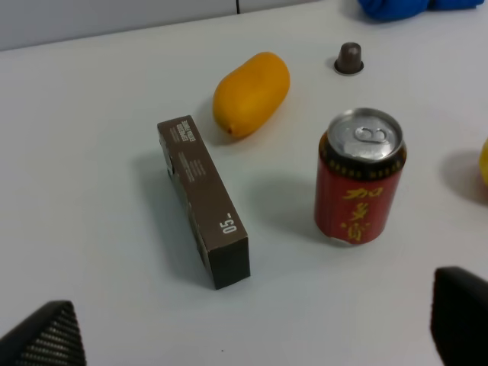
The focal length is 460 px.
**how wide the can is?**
2.5in.

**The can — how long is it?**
4.7in.

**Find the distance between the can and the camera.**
13.3in.

